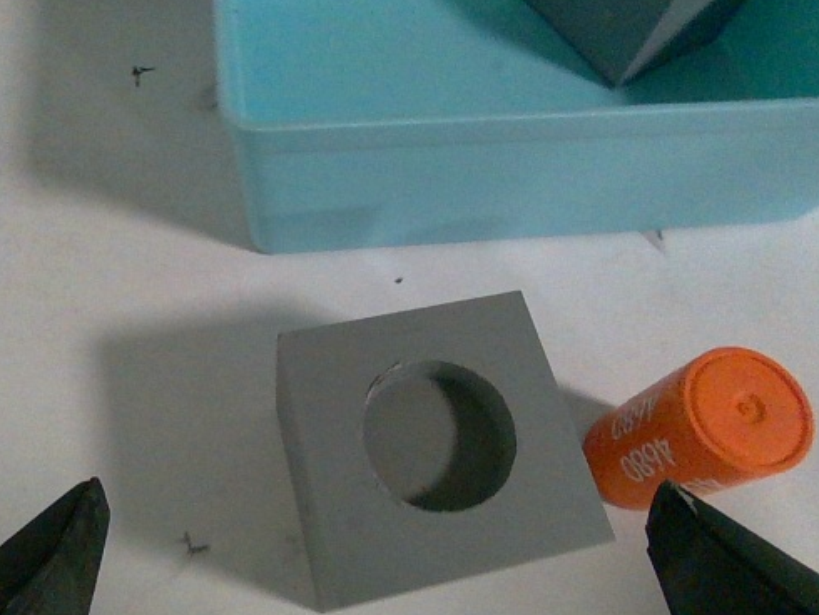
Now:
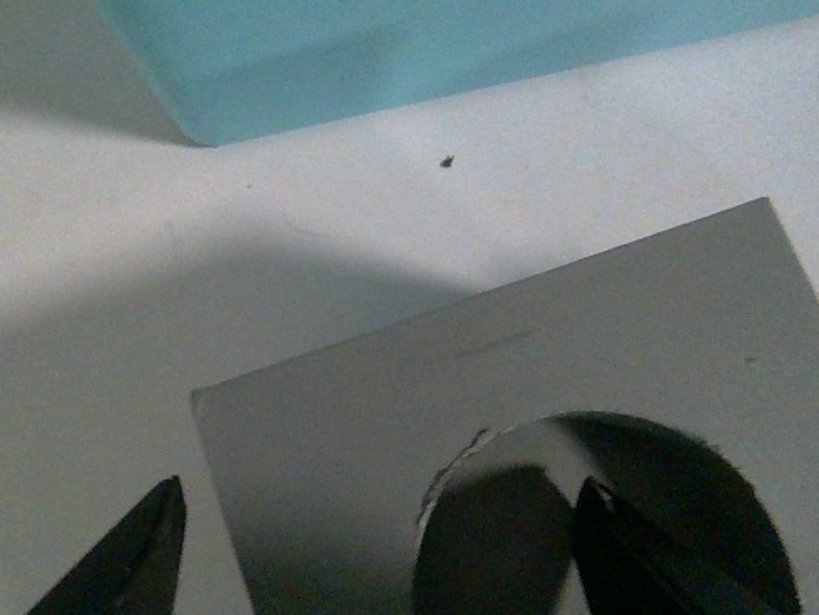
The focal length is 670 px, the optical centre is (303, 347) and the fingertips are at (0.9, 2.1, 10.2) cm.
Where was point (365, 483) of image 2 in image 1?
[347, 375]
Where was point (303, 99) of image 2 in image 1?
[324, 235]
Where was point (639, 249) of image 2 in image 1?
[466, 303]
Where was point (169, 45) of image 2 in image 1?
[268, 200]
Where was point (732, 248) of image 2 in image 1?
[503, 308]
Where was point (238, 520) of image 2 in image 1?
[293, 383]
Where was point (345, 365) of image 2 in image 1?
[343, 331]
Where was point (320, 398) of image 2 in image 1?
[332, 342]
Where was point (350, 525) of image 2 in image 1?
[338, 390]
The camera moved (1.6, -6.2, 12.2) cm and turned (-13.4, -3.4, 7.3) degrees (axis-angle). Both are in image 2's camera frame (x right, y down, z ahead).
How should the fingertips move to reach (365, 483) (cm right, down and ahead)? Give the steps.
Same point in image 1: (347, 375)
Lens distortion: small
With the camera's turn undone = (347, 375) rotated by (13.4, 3.4, -7.3) degrees = (382, 208)
Disparity in y = 208 - 483 = -275 px
Pixels from centre = 208 - 347 = -139 px
Depth = (focal length * move down - pixels from centre * move ahead) / disparity = (670 * (-6.2) - (-139) * 12.2) / (-275) = (-4154 - (-1695.8)) / (-275) = -2458.2 / (-275) = 8.9 cm
Right of the camera = (x - centre x) * depth / focal length = (365 - 303) * 8.9 / 670 = 0.8 cm
Down from the camera = (y - centre y) * depth / focal length = (483 - 347) * 8.9 / 670 = 1.8 cm
Offset = (right, down, depth) - fingertips = (0.8, 1.8, 8.9) - (0.9, 2.1, 10.2) = (-0.1, -0.3, -1.3) cm
Would closing now pinch that exact spot? yes
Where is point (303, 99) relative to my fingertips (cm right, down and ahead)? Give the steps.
Same point in image 1: (324, 235)
Lens distortion: small
With the camera's turn undone = (324, 235) rotated by (13.4, 3.4, -7.3) degrees = (341, 59)
Disparity in y = 59 - 99 = -40 px
Pixels from centre = 59 - 347 = -288 px
Depth = (focal length * move down - pixels from centre * move ahead) / disparity = (670 * (-6.2) - (-288) * 12.2) / (-40) = (-4154 - (-3513.6)) / (-40) = -640.4 / (-40) = 16.0 cm
Right of the camera = (x - centre x) * depth / focal length = (303 - 303) * 16.0 / 670 = 0.0 cm
Down from the camera = (y - centre y) * depth / focal length = (99 - 347) * 16.0 / 670 = -5.9 cm
Offset = (right, down, depth) - fingertips = (0.0, -5.9, 16.0) - (0.9, 2.1, 10.2) = (-0.9, -8.0, 5.8) cm
Would closing now pinch that exact spot? no
